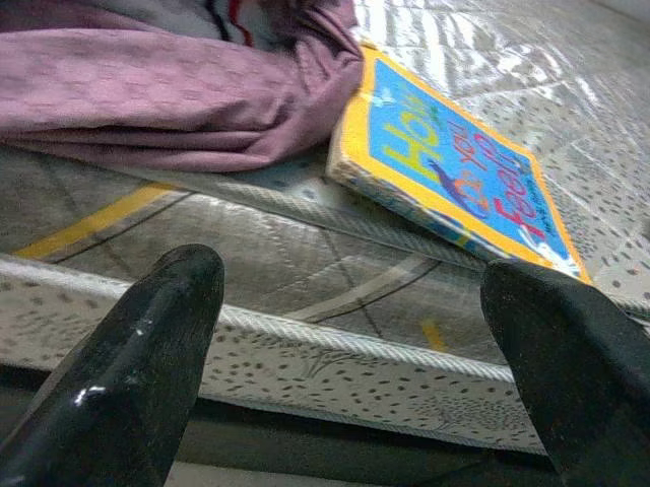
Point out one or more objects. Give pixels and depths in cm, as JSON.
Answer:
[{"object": "book", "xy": [457, 167], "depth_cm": 26.7}]

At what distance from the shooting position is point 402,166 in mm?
225

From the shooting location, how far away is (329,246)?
8.95 inches

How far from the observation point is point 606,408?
0.059 meters

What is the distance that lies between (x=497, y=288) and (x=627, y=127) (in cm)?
59.7

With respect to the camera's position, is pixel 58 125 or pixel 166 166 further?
pixel 166 166

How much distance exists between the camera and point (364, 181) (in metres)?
0.199

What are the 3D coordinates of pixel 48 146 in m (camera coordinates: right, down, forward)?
(-0.127, -0.045, 0.185)

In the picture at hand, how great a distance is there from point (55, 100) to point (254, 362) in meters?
0.191

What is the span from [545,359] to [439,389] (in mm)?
241

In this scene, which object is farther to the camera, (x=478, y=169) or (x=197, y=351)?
(x=478, y=169)

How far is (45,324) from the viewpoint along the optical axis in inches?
9.68

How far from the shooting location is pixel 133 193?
204mm

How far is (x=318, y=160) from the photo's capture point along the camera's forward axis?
0.803 ft

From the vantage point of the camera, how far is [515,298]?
8.7cm

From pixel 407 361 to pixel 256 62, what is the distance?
7.89 inches

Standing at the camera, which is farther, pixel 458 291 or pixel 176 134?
pixel 458 291

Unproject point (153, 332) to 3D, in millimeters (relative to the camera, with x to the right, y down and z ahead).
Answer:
(-27, 14, 63)
